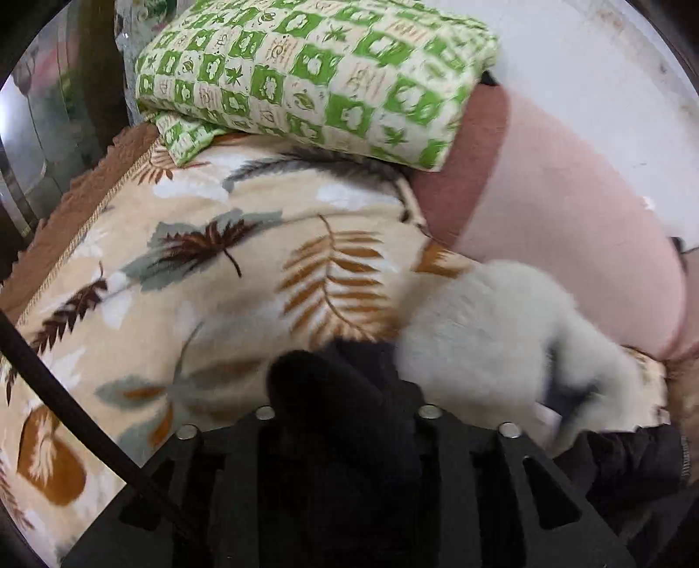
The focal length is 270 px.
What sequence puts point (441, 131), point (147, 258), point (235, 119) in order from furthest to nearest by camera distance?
point (235, 119), point (147, 258), point (441, 131)

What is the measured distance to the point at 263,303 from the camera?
233 millimetres

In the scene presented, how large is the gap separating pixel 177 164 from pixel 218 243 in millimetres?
172

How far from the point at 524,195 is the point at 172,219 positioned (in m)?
0.428

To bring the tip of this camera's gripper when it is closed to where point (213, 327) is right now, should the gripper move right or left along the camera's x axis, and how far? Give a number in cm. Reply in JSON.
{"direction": "left", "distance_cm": 11.6}

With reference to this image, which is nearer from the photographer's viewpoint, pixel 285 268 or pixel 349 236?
pixel 285 268

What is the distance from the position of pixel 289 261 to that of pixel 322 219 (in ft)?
0.214

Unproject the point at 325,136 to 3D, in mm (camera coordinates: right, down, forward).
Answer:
(-23, -159, 242)

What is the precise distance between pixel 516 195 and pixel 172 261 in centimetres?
40.1

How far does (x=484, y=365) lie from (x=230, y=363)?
0.646ft

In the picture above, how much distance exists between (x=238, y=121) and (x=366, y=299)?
10.37 inches

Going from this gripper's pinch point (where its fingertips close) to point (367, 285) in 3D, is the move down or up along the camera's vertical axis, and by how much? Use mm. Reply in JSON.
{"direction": "up", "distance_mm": 42}

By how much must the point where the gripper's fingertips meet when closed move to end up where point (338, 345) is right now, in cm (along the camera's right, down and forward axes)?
(-0.7, 1.0, 9.5)

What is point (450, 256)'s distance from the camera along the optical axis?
33.0 centimetres

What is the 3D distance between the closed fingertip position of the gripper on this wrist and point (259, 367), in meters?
0.108

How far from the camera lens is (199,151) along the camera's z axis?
0.989ft

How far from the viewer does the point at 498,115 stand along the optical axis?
0.258 meters

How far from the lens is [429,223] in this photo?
349 mm

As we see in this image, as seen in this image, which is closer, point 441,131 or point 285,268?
point 441,131

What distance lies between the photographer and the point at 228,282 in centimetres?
23.6

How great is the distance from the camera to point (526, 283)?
194mm

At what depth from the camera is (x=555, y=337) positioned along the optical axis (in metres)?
0.185

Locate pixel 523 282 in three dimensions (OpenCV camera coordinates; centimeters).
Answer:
(14.9, -0.8, 19.3)

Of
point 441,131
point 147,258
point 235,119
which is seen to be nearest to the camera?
point 441,131

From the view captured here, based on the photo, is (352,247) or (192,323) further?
(352,247)

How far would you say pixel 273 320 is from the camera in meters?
0.228

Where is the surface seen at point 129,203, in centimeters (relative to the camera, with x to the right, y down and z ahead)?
(-29.0, -11.8, 25.6)
